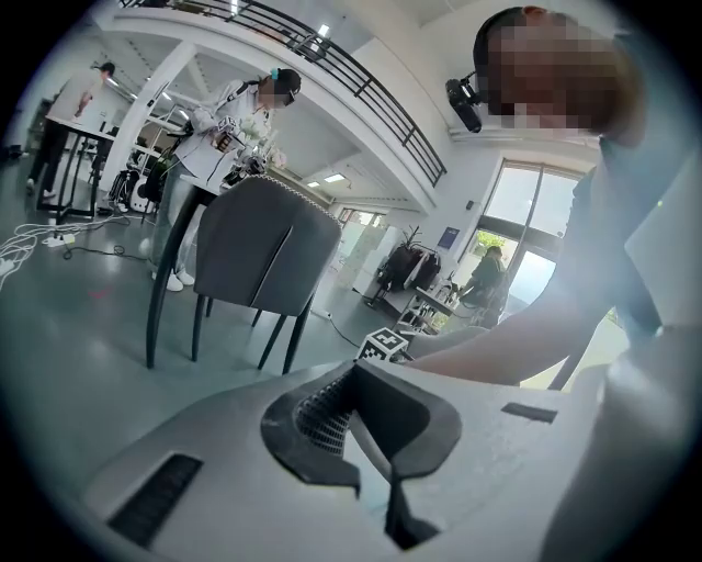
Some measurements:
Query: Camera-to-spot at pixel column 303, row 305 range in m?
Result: About 0.616 metres.
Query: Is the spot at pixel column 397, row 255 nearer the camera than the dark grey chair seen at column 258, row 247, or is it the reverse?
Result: The dark grey chair seen at column 258, row 247.
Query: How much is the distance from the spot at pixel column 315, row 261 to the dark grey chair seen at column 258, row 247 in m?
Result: About 0.175 metres.
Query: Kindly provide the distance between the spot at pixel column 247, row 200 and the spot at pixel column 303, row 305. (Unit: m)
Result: About 0.407 metres.
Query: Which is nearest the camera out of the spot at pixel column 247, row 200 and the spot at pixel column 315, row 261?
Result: The spot at pixel column 247, row 200.
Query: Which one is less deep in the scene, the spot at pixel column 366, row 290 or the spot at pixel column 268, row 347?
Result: The spot at pixel column 268, row 347.
